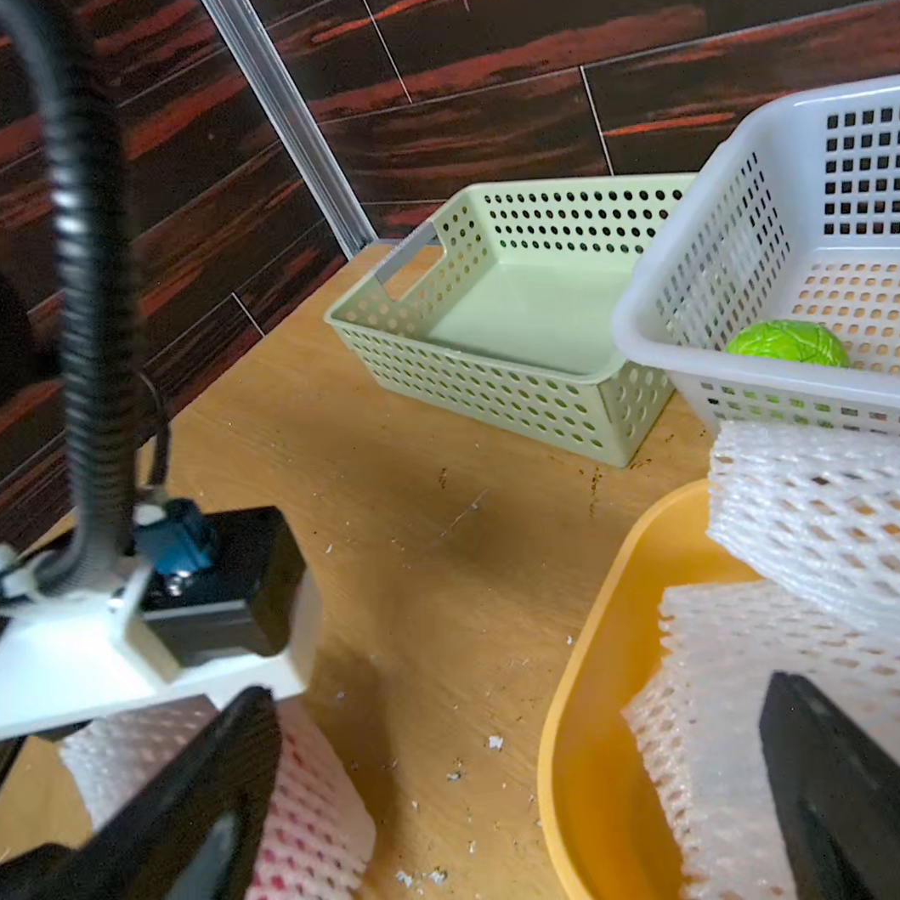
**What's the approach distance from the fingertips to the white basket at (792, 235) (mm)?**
365 millimetres.

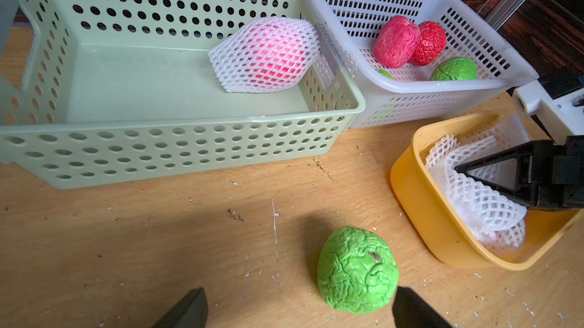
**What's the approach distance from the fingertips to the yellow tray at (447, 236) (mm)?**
113 millimetres.

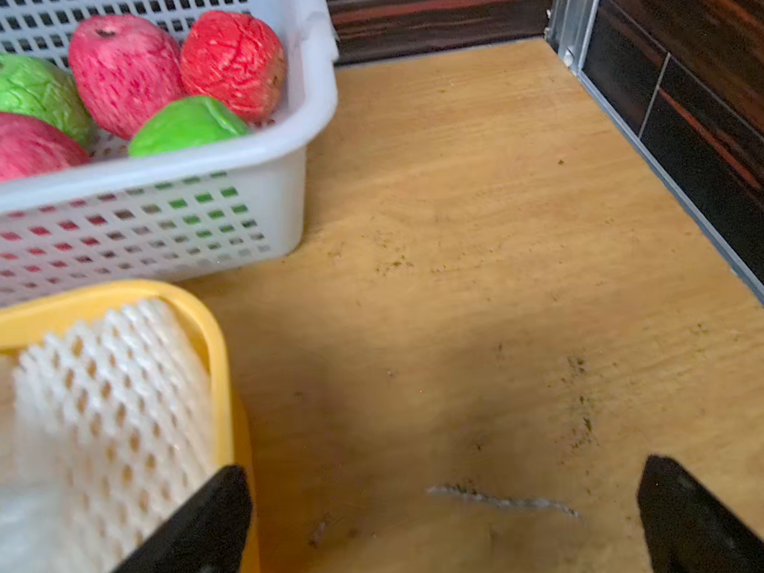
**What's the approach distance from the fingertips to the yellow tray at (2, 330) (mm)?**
71 millimetres.

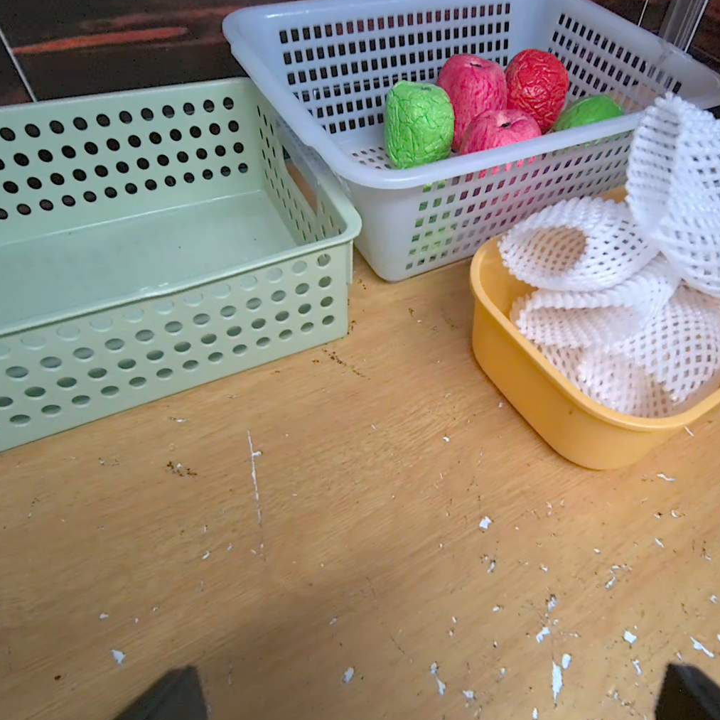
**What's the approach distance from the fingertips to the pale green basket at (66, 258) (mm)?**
305 millimetres.

